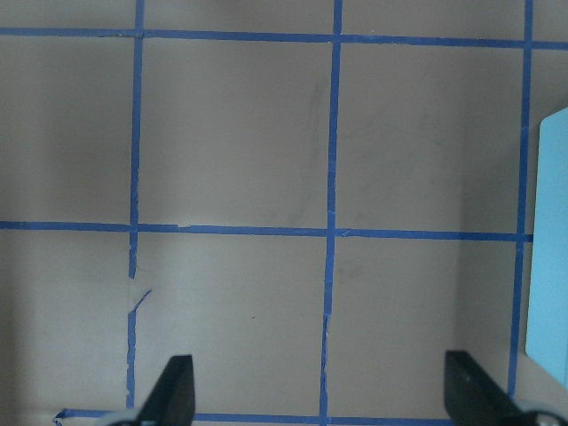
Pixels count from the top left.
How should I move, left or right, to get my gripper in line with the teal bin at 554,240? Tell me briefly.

The teal bin at 554,240 lies to the gripper's right.

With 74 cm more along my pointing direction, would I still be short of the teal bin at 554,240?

nope

